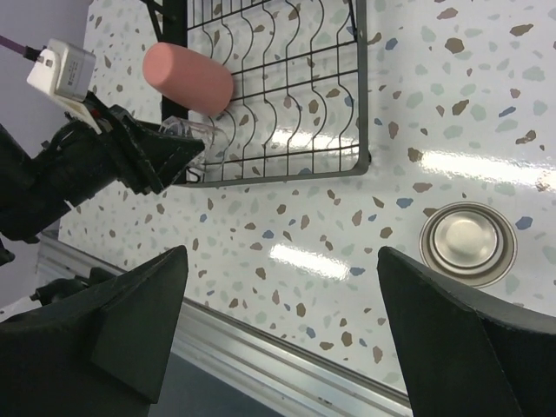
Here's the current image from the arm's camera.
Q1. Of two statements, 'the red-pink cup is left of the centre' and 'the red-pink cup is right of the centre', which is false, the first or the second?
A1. The second

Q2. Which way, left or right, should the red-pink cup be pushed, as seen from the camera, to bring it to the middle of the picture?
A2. Right

